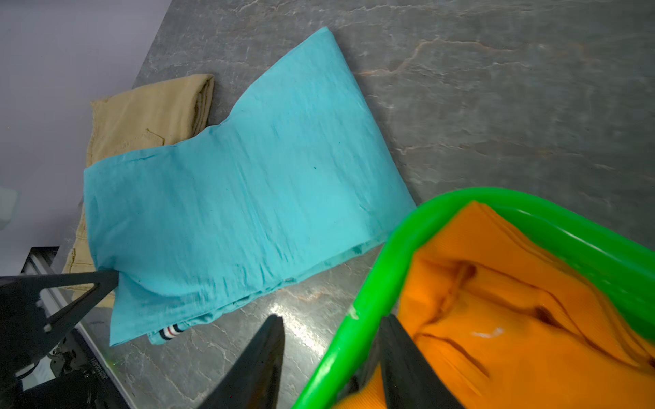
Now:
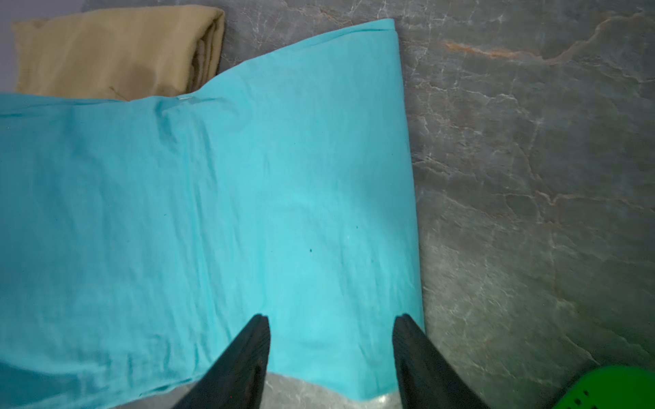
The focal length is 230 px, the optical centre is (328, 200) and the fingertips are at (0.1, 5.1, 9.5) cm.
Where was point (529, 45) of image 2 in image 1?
[382, 65]
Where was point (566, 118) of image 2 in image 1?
[405, 102]
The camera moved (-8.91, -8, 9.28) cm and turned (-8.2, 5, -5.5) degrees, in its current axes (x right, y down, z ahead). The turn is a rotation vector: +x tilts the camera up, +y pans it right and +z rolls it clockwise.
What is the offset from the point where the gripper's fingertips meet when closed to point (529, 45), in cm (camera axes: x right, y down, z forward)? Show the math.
In image 1: (382, 65)
Lens distortion: small
Corrected for the turn = (382, 65) rotated by (8.2, -5, 5.5) degrees = (381, 25)
Parallax in x = 381 - 529 = -148 px
Pixels from centre = 381 - 328 = 53 px
Depth = (focal length · move right - pixels from centre · move ahead) / parallax = (230 · (-8.91) - 53 · 9.28) / (-148) = (-2049.3 - 491.84) / (-148) = -2541.14 / (-148) = 17.2 cm
Right of the camera ≈ 15.2 cm
Down from the camera ≈ -10.9 cm
From the fingertips = (right, down, depth) - fingertips = (15.2, -10.9, 17.2) - (0.1, 5.1, 9.5) = (15.1, -16.0, 7.7) cm
Is that point where the fingertips would close? no
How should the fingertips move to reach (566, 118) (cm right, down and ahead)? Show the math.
In image 1: (405, 102)
Lens distortion: small
Corrected for the turn = (405, 102) rotated by (8.2, -5, 5.5) degrees = (399, 71)
Parallax in x = 399 - 566 = -167 px
Pixels from centre = 399 - 328 = 71 px
Depth = (focal length · move right - pixels from centre · move ahead) / parallax = (230 · (-8.91) - 71 · 9.28) / (-167) = (-2049.3 - 658.88) / (-167) = -2708.18 / (-167) = 16.2 cm
Right of the camera ≈ 16.9 cm
Down from the camera ≈ -5.4 cm
From the fingertips = (right, down, depth) - fingertips = (16.9, -5.4, 16.2) - (0.1, 5.1, 9.5) = (16.8, -10.5, 6.7) cm
Is that point where the fingertips would close? no
